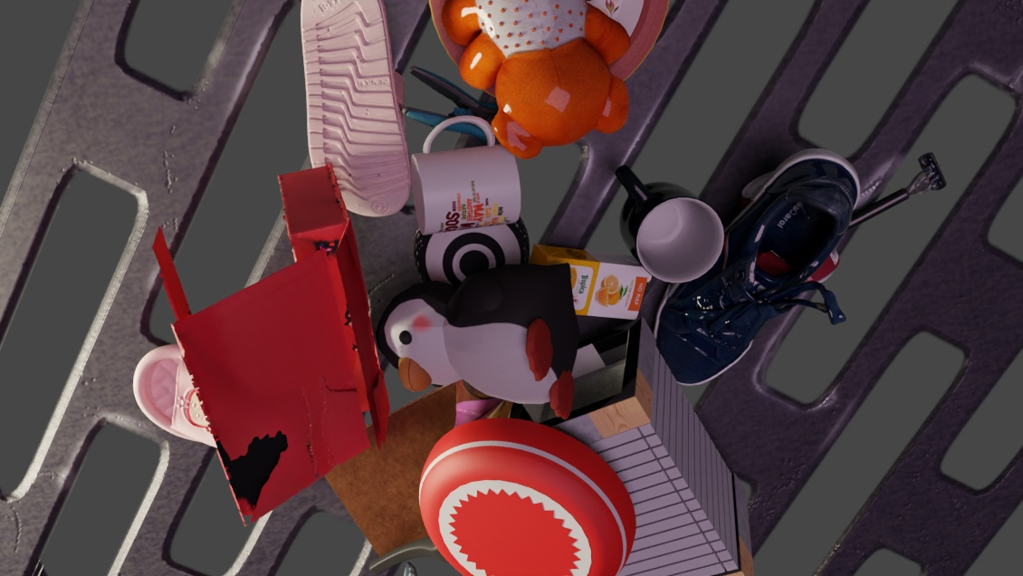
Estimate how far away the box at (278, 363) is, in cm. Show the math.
Endpoints: (283, 174), (283, 504)
Real span ≈ 28.1 cm
Apparent span = 504 - 174 = 330 px
Focal length ≈ 830 px
Distance = focal length * real span / apparent span = 830 * 28.1 / 330 = 70.7 cm
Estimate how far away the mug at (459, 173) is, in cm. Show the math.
Endpoints: (465, 115), (465, 229)
Real span ≈ 10.6 cm
Apparent span = 229 - 115 = 114 px
Distance = focal length * real span / apparent span = 830 * 10.6 / 114 = 77.2 cm
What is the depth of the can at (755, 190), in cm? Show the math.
Endpoints: (746, 184), (823, 282)
Real span ≈ 12.7 cm
Apparent span = sqrt((823 - 746)^2 + (282 - 184)^2) = 125 px
Distance = focal length * real span / apparent span = 830 * 12.7 / 125 = 84.3 cm
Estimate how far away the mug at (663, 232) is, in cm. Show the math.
Endpoints: (616, 169), (705, 273)
Real span ≈ 13.6 cm
Apparent span = sqrt((705 - 616)^2 + (273 - 169)^2) = 137 px
Distance = focal length * real span / apparent span = 830 * 13.6 / 137 = 82.4 cm
